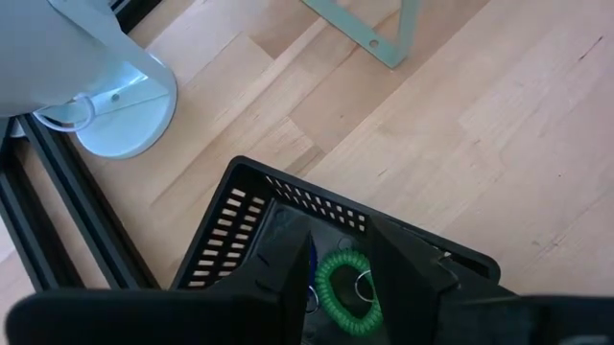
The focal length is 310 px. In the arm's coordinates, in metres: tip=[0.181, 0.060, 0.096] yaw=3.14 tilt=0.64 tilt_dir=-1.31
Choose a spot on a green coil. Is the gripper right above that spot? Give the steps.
Green coil: at (357, 326)
Spot straight below the gripper: (355, 244)
Offset right in the image: about -0.001 m
Offset up in the image: about -0.050 m
Image right, in the arm's axes = (cos(yaw), sin(yaw)) = (cos(3.14), sin(3.14)) = (-1.000, 0.002)
Image up, in the arm's axes = (-sin(yaw), cos(yaw)) = (-0.002, -1.000)
Move = offset right * image right + offset up * image up = -0.001 * (-1.000, 0.002) + (-0.050) * (-0.002, -1.000) = (0.001, 0.050) m
Goal = tip + move = (0.181, 0.060) + (0.001, 0.050) = (0.182, 0.110) m
Length of the move = sqrt(0.001^2 + 0.050^2) = 0.050 m
Lined up (within 0.02 m)? 0.050 >= 0.02, so no
